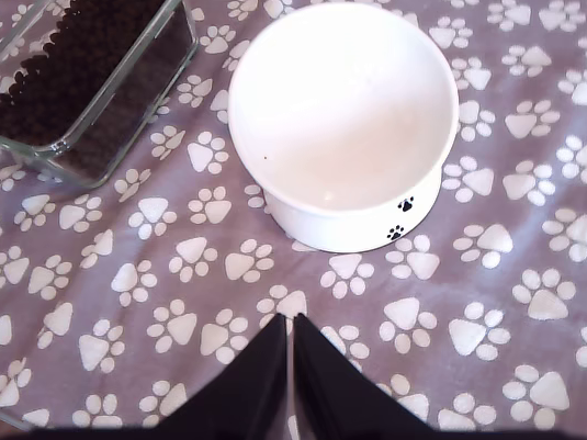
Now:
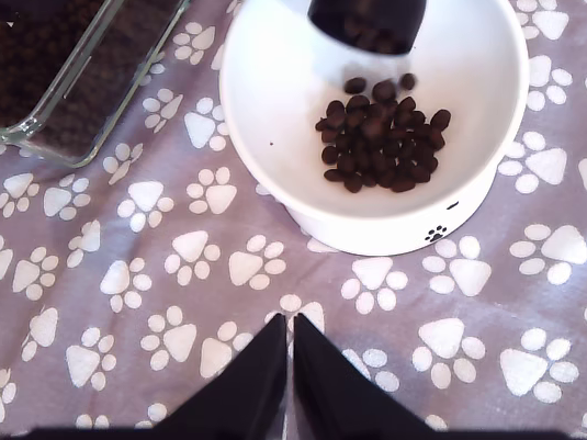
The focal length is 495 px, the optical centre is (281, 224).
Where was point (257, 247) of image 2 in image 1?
[249, 249]
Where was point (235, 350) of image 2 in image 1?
[231, 332]
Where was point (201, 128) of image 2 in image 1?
[201, 156]
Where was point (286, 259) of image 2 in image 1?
[274, 258]
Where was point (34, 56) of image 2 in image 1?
[59, 96]
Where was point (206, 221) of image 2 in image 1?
[205, 229]
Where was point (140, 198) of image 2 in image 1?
[148, 211]
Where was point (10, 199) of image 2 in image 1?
[27, 216]
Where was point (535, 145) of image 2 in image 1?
[469, 166]
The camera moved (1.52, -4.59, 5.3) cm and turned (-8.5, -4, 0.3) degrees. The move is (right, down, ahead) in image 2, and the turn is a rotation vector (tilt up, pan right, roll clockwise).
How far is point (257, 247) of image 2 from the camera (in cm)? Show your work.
Match in image 1: (249, 249)
Lens distortion: small
Corrected for the turn = (249, 249) rotated by (8.5, 4, -0.3) degrees = (284, 175)
Disparity in y = 175 - 247 = -72 px
Pixels from centre = 175 - 224 = -49 px
Depth = (focal length * move down - pixels from centre * move ahead) / disparity = (495 * (-4.59) - (-49) * 5.3) / (-72) = (-2272.05 - (-259.7)) / (-72) = -2012.35 / (-72) = 27.9 cm
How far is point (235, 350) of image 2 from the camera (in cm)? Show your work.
Match in image 1: (231, 332)
Lens distortion: small
Corrected for the turn = (231, 332) rotated by (8.5, 4, -0.3) degrees = (267, 257)
Disparity in y = 257 - 350 = -93 px
Pixels from centre = 257 - 224 = 33 px
Depth = (focal length * move down - pixels from centre * move ahead) / disparity = (495 * (-4.59) - 33 * 5.3) / (-93) = (-2272.05 - 174.9) / (-93) = -2446.95 / (-93) = 26.3 cm
